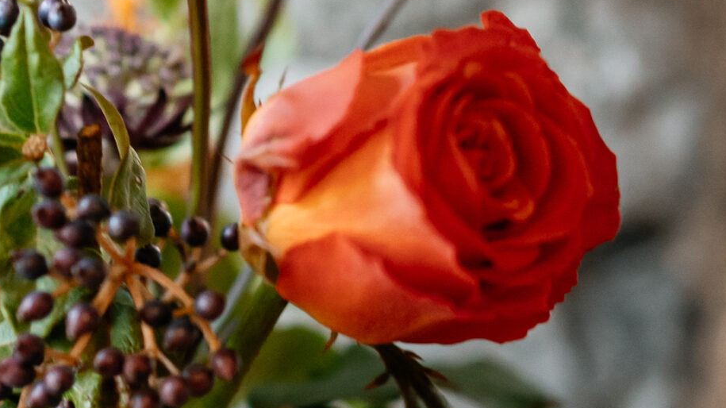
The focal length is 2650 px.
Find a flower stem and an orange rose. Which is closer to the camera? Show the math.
Flower stem: at (196, 39), depth: about 42.5 cm
Orange rose: at (430, 187), depth: about 38.1 cm
Compare the depths: 38.1 < 42.5
Closer to the camera: orange rose
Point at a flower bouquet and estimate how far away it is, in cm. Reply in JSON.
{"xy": [115, 265], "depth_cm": 39.6}
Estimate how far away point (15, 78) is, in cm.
40.6
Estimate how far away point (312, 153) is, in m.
0.389
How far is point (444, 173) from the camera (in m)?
0.383
